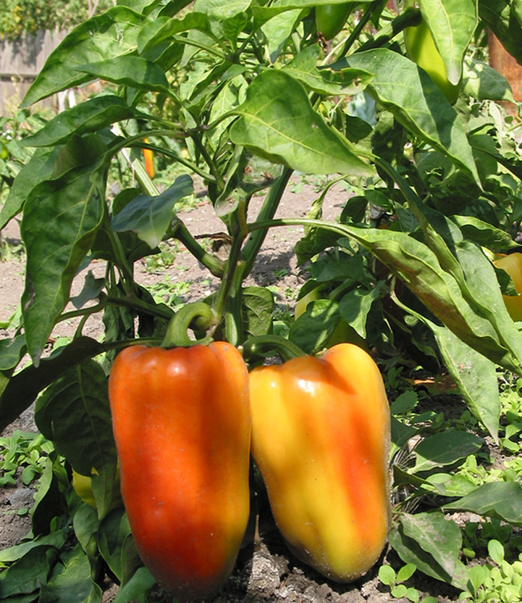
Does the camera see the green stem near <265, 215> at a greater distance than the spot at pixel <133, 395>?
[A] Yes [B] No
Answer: [A]
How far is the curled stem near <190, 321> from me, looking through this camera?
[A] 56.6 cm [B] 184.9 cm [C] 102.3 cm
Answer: [A]
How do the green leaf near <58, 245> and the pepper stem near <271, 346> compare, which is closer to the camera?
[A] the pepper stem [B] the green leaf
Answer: [B]
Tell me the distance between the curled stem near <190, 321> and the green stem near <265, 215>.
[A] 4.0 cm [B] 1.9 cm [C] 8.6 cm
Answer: [C]
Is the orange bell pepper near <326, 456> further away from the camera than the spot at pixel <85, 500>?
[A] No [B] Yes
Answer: [A]
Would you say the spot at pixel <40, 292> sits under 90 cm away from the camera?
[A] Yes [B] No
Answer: [A]
